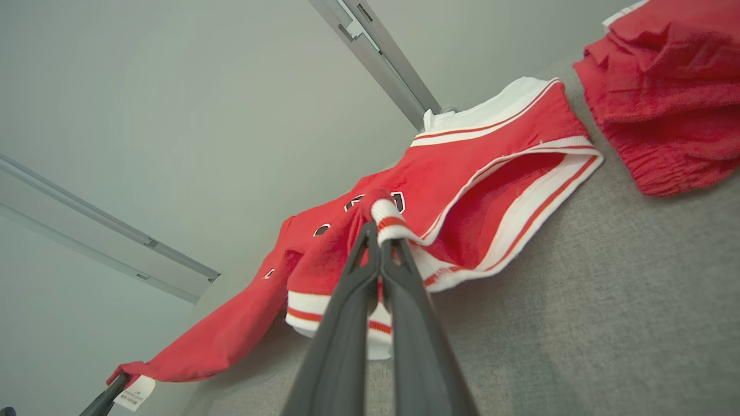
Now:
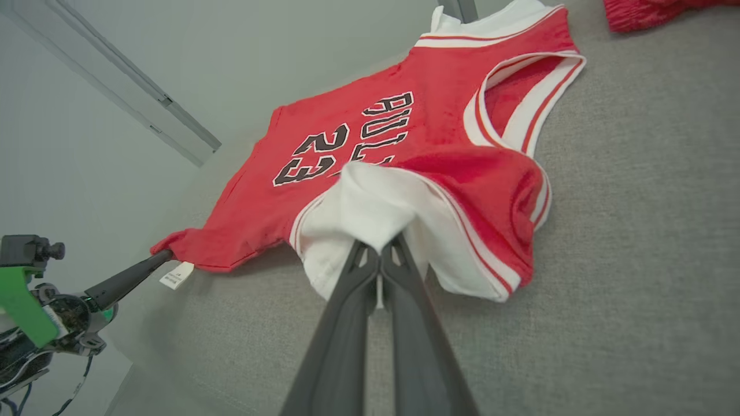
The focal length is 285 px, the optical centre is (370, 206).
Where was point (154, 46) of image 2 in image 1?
[131, 198]
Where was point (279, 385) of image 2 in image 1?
out of view
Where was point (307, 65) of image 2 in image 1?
[283, 185]
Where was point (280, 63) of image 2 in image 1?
[255, 188]
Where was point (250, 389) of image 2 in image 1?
out of view
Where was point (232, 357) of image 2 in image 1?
out of view
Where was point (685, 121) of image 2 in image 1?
out of view
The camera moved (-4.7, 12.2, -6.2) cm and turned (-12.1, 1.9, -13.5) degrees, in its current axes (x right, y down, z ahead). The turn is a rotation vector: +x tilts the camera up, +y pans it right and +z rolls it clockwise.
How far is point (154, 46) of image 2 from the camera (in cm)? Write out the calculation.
In image 1: (131, 198)
Lens distortion: too large to triangulate
Depth by eye ≈ 84.2 cm
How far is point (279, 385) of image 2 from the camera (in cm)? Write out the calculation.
In image 1: out of view, so can't triangulate
Depth by eye ≈ 20.0 cm
